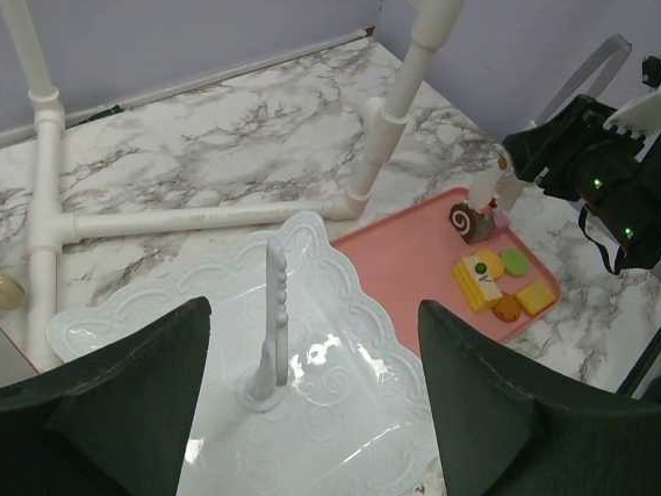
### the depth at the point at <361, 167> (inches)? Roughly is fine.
22 inches.

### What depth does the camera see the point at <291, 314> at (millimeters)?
238 millimeters.

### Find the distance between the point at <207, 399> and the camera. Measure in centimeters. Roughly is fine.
21 centimeters.

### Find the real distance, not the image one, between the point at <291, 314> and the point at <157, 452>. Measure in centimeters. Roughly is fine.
14 centimeters.

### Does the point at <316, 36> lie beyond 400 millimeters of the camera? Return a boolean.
True

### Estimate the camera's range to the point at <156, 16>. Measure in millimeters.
604 millimeters.

